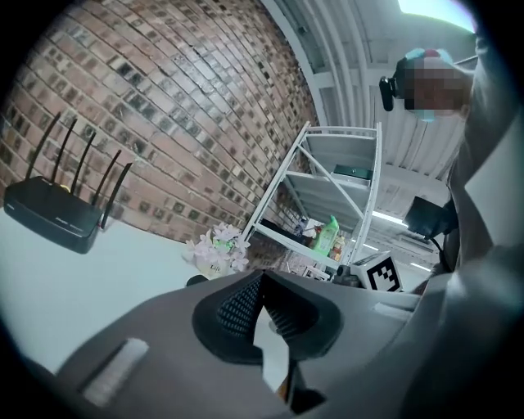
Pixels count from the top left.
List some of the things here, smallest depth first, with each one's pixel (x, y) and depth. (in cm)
1. white flower bouquet: [220, 251]; 37.4 cm
2. white metal shelf: [297, 247]; 59.3 cm
3. green spray bottle: [329, 232]; 61.9 cm
4. dark green box: [356, 172]; 61.9 cm
5. white metal shelf: [331, 150]; 92.5 cm
6. white metal shelf: [309, 191]; 92.6 cm

